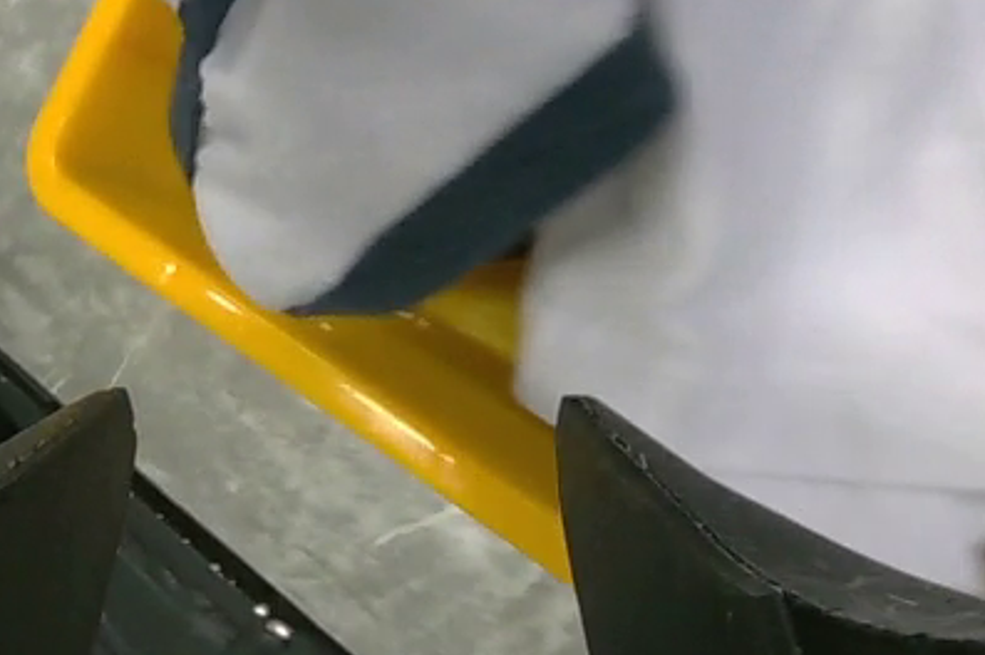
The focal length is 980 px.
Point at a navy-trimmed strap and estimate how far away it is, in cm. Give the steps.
Pixel: (579, 137)
Edges: (357, 313), (663, 68)
Span in pixels = √((663 - 357)² + (313 - 68)²) = 392 px
Physical span ≈ 7.4 cm
Distance from the camera = focal length × physical span / span in pixels = 980 × 7.4 / 392 = 18.5 cm
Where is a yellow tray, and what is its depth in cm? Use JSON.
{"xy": [418, 380], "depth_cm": 23.1}
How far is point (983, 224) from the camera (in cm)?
17.8
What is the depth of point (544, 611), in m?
0.262
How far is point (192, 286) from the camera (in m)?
0.237
